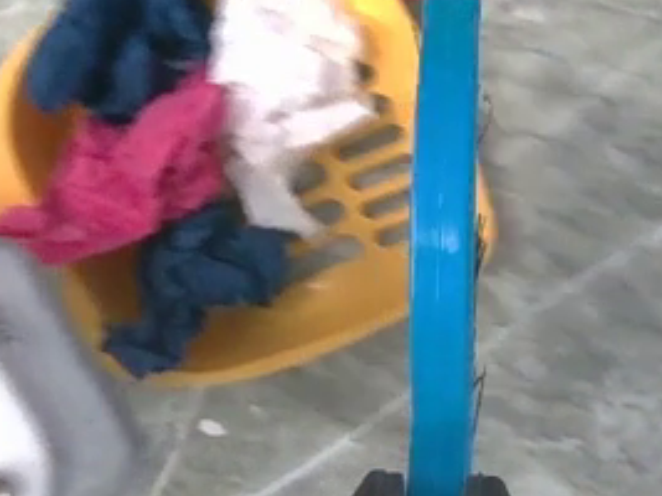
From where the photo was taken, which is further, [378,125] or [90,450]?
[378,125]

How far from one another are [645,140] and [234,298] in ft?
0.380

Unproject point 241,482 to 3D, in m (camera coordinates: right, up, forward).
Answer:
(-0.027, -0.072, 0.330)

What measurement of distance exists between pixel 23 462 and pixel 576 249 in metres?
0.178

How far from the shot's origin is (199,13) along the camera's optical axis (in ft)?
0.909

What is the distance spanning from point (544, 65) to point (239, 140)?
0.265ft

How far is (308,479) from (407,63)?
0.422ft

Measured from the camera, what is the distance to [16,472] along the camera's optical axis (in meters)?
0.152

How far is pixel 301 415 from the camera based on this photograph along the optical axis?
32.1 centimetres

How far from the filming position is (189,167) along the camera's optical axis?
10.81 inches

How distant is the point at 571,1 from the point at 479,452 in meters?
0.128

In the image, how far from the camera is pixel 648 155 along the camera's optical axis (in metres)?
0.279

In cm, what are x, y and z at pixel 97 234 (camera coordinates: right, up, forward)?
(-5.6, 0.3, 27.6)

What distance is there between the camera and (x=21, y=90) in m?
0.279

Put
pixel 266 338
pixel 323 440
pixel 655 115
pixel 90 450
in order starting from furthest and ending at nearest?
pixel 323 440 → pixel 266 338 → pixel 655 115 → pixel 90 450

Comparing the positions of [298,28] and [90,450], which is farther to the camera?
[298,28]

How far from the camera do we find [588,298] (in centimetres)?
29.1

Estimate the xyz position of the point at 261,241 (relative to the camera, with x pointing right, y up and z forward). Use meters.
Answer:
(-0.017, 0.001, 0.289)

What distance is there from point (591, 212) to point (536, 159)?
0.067ft

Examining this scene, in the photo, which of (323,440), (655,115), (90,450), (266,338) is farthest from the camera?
(323,440)

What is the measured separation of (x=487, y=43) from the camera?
28.3cm

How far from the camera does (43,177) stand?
0.950 feet
